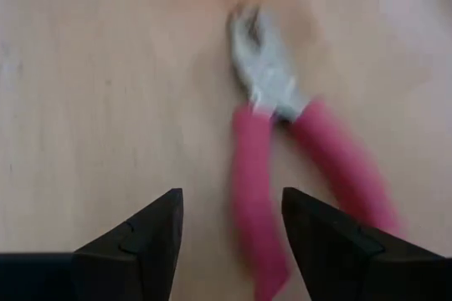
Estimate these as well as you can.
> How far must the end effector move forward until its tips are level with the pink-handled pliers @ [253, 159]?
The pink-handled pliers @ [253, 159]: 0.012 metres.
